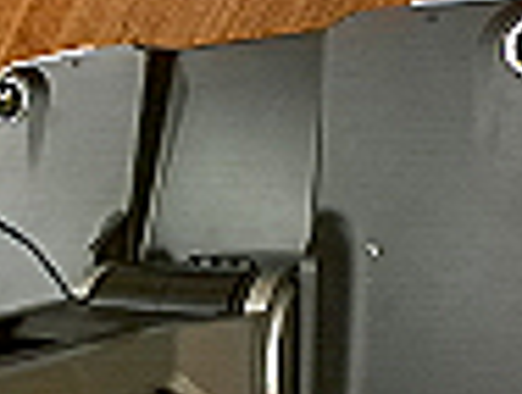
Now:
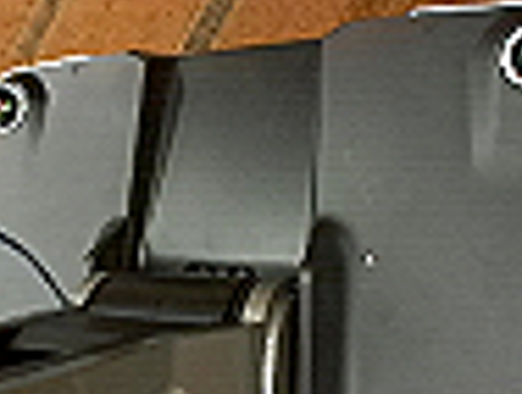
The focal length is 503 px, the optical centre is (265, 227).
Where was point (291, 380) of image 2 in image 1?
[295, 369]
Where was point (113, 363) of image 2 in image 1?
[119, 354]
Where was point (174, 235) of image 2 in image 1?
[178, 227]
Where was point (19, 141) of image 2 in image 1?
[20, 134]
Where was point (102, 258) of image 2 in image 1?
[103, 251]
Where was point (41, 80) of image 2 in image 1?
[42, 74]
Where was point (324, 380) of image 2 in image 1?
[328, 371]
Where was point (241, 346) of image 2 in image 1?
[245, 336]
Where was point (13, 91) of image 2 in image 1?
[15, 85]
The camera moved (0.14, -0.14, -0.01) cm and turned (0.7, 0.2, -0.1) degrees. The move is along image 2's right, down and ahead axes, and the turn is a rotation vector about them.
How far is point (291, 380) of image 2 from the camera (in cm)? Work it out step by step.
In image 1: (295, 369)
Lens distortion: small
Corrected for the turn = (295, 369) rotated by (-0.7, -0.2, 0.1) degrees = (293, 376)
Shift in y = 376 − 380 = -4 px, too small to triangulate
Depth ≈ 34.9 cm
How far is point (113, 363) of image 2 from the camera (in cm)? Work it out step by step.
In image 1: (119, 354)
Lens distortion: small
Corrected for the turn = (119, 354) rotated by (-0.7, -0.2, 0.1) degrees = (116, 360)
Shift in x = 116 − 113 = 3 px, too small to triangulate
Depth ≈ 20.7 cm
